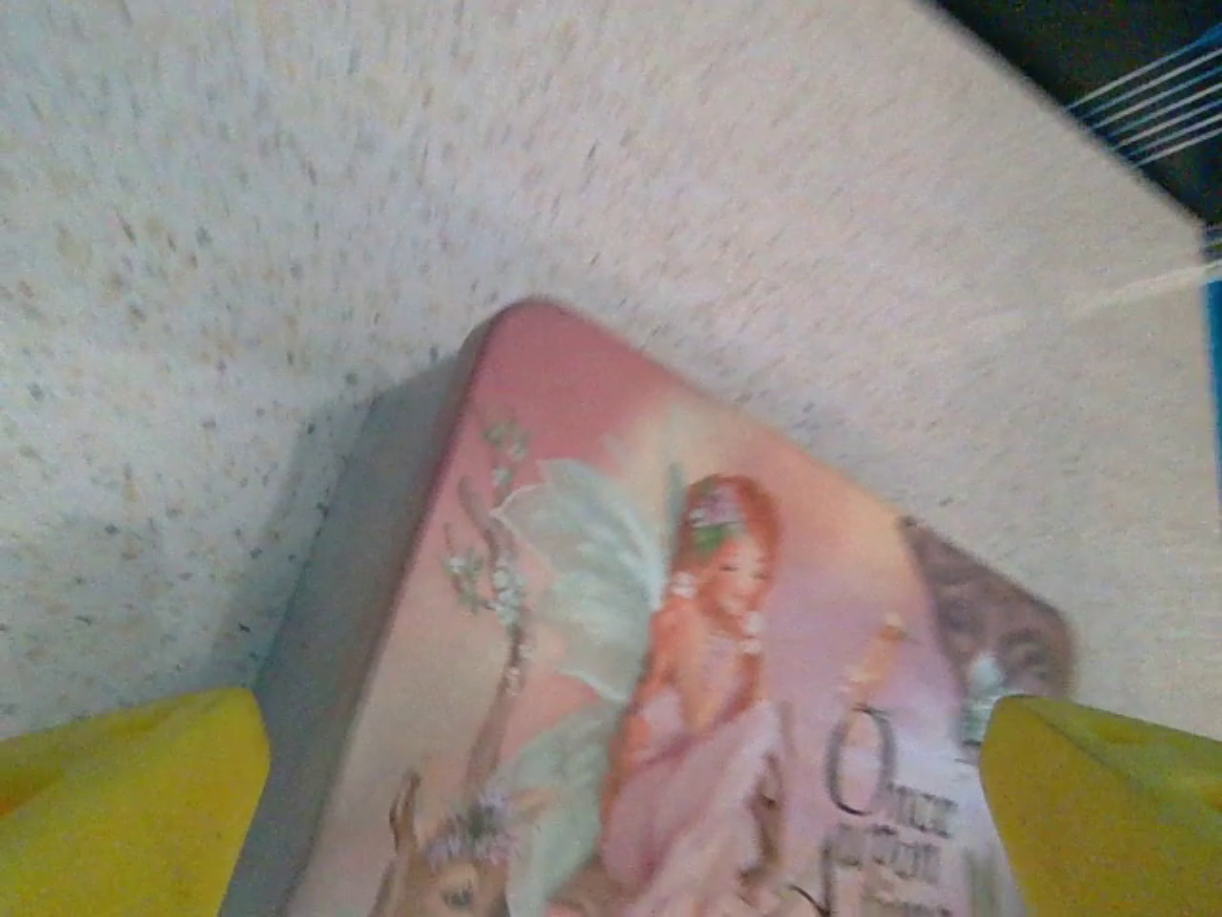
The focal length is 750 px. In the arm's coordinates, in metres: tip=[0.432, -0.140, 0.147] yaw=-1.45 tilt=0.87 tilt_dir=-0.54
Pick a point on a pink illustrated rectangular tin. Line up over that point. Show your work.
Pink illustrated rectangular tin: at (669, 673)
Where the gripper would land: (458, 687)
Offset right in the picture ≈ 0.048 m
Offset up in the picture ≈ 0.000 m
Picture right, in the arm's axes = (cos(yaw), sin(yaw)) = (cos(-1.45), sin(-1.45)) = (0.121, -0.993)
Picture up, in the arm's axes = (-sin(yaw), cos(yaw)) = (0.993, 0.121)
Move = offset right * picture right + offset up * picture up = 0.048 * (0.121, -0.993) + 0.000 * (0.993, 0.121) = (0.006, -0.048) m
New position = tip + move = (0.432, -0.140) + (0.006, -0.048) = (0.438, -0.188) m
Distance to move = sqrt(0.006^2 + (-0.048)^2) = 0.048 m
Lined up before moving (within 0.02 m)? 0.048 >= 0.02, so no
